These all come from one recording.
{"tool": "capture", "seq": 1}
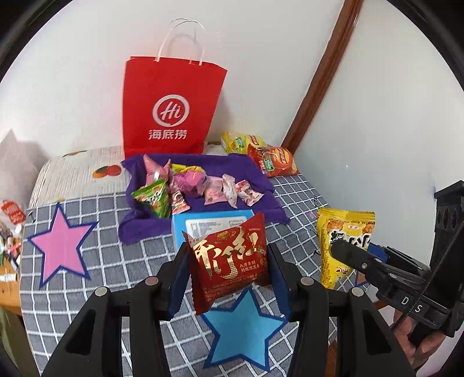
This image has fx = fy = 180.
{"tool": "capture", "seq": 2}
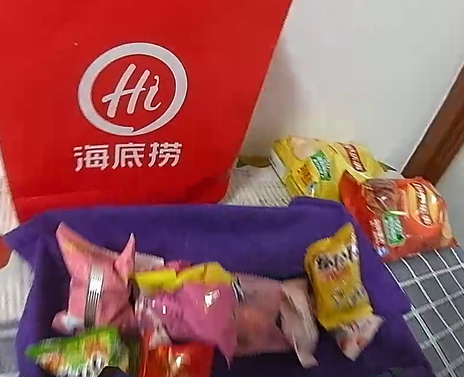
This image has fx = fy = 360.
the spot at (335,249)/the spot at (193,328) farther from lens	The spot at (335,249)
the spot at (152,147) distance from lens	315 millimetres
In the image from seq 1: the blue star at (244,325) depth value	246 millimetres
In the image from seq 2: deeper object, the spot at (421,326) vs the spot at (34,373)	The spot at (421,326)
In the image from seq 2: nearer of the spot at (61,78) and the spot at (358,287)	The spot at (61,78)
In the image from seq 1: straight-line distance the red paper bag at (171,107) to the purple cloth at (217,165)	209 millimetres
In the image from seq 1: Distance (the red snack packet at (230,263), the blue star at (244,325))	230 millimetres
